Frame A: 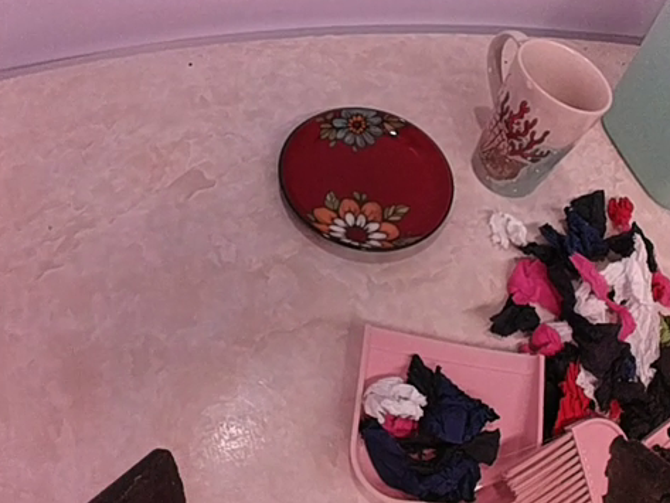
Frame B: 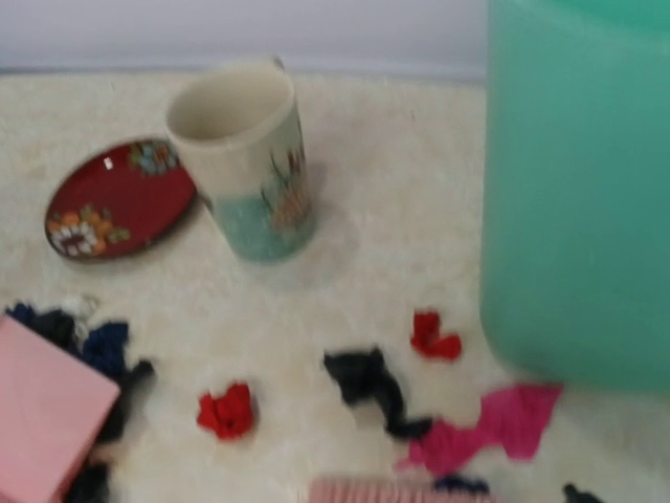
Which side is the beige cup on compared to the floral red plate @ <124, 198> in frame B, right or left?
Right.
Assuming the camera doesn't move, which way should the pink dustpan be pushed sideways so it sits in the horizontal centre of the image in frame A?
Left.
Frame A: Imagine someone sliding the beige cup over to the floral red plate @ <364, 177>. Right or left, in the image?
Left.
